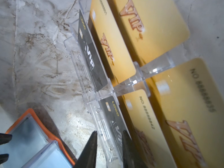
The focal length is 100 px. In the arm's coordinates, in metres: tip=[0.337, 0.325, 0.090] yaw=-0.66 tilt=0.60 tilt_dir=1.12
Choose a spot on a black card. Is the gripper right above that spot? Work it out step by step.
Black card: at (114, 120)
Going straight down, the gripper lands at: (112, 127)
Offset right in the image ≈ 0.004 m
Offset up in the image ≈ 0.011 m
Image right, in the arm's axes = (cos(yaw), sin(yaw)) = (cos(-0.66), sin(-0.66)) = (0.790, -0.613)
Image up, in the arm's axes = (-sin(yaw), cos(yaw)) = (0.613, 0.790)
Move = offset right · image right + offset up · image up = 0.004 · (0.790, -0.613) + 0.011 · (0.613, 0.790) = (0.010, 0.006) m
New position = tip + move = (0.337, 0.325) + (0.010, 0.006) = (0.347, 0.331) m
Distance to move = √(0.010² + 0.006²) = 0.012 m
Lined up (within 0.02 m)? 0.012 < 0.02, so yes
